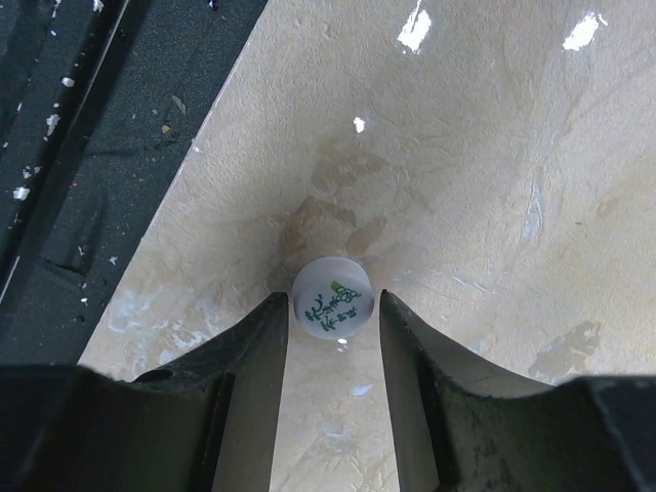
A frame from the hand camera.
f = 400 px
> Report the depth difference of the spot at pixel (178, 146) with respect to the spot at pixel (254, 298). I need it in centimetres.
-2.6 centimetres
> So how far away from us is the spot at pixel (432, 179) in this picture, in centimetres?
14.3 centimetres
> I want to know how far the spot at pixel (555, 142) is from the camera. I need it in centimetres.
14.3 centimetres
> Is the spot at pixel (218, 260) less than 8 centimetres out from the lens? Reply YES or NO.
NO
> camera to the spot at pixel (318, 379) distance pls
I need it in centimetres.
17.3 centimetres
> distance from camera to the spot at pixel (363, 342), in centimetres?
16.8 centimetres
